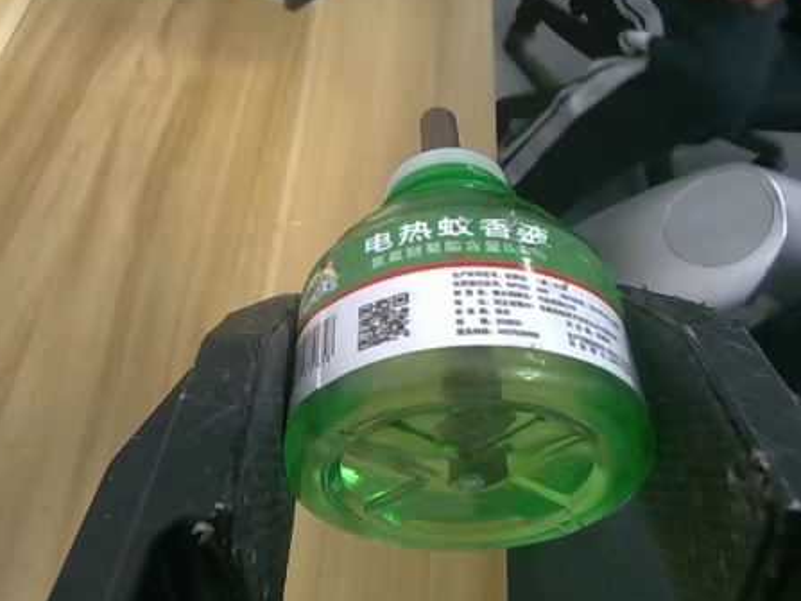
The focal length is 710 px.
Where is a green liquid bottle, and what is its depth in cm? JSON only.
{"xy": [463, 354], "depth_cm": 6.8}
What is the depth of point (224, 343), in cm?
7.7
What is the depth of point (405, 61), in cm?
37.9
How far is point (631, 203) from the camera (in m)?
0.43
